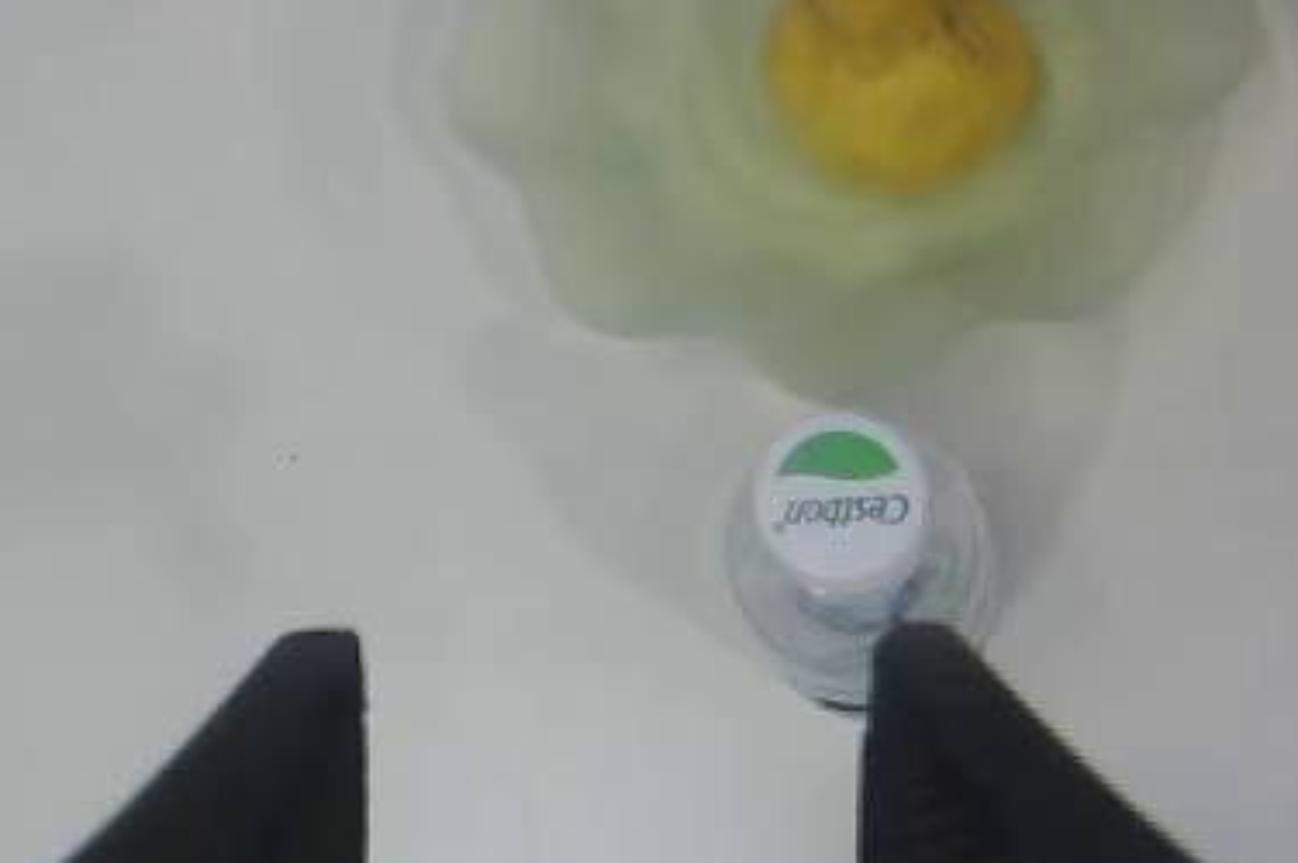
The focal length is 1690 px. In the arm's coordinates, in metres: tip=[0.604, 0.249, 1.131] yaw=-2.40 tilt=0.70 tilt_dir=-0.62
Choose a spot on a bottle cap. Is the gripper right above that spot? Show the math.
Bottle cap: pixel (844, 502)
Where the gripper would land: (816, 833)
Gap right in the image ≈ 0.014 m
Gap up in the image ≈ 0.054 m
Image right, in the arm's axes = (cos(yaw), sin(yaw)) = (cos(-2.40), sin(-2.40)) = (-0.737, -0.675)
Image up, in the arm's axes = (-sin(yaw), cos(yaw)) = (0.675, -0.737)
Move = gap right × image right + gap up × image up = 0.014 × (-0.737, -0.675) + 0.054 × (0.675, -0.737) = (0.026, -0.049) m
New position = tip + move = (0.604, 0.249) + (0.026, -0.049) = (0.630, 0.200) m
Distance to move = √(0.026² + (-0.049)²) = 0.055 m
Lined up (within 0.02 m)? 0.055 ≥ 0.02, so no
